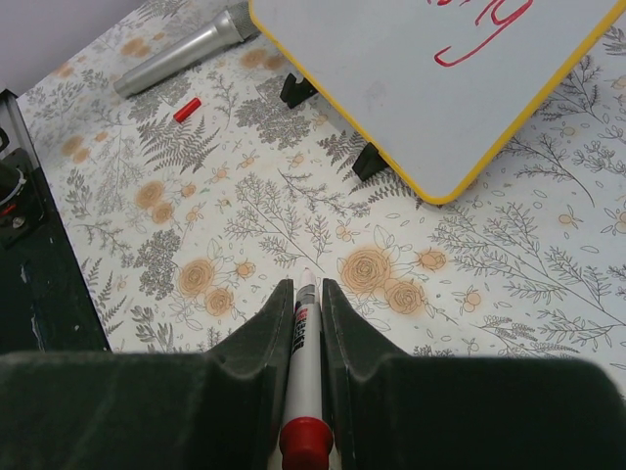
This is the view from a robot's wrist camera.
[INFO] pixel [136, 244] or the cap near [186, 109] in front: Pixel [136, 244].
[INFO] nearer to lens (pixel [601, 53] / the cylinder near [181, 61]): Pixel [601, 53].
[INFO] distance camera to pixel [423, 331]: 29.4 cm.
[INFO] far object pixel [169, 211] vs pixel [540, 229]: Pixel [169, 211].
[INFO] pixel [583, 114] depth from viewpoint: 33.8 cm.
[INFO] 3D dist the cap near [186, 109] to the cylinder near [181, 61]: 9.8 cm.
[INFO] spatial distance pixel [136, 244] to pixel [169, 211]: 5.2 cm.
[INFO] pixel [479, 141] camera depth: 28.5 cm.
